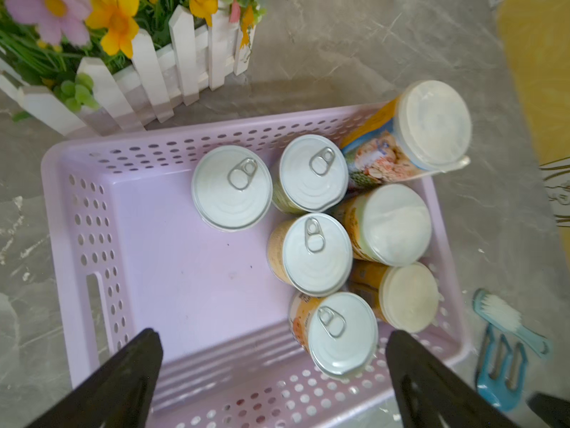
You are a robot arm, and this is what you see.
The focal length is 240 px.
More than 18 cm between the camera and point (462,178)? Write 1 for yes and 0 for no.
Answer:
1
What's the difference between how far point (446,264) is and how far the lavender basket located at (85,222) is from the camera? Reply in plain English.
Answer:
Relative to the camera, point (446,264) is deeper than the lavender basket located at (85,222) by 8.1 cm.
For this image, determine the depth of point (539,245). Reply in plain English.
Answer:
Measured from the camera, point (539,245) is 43.0 cm away.
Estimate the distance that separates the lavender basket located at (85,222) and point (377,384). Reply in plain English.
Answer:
The distance separating the lavender basket located at (85,222) and point (377,384) is roughly 29.1 cm.
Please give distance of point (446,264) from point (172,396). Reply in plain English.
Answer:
The segment joining point (446,264) and point (172,396) has a length of 31.4 cm.
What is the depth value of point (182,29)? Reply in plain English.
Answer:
The camera is separated from point (182,29) by 17.4 cm.
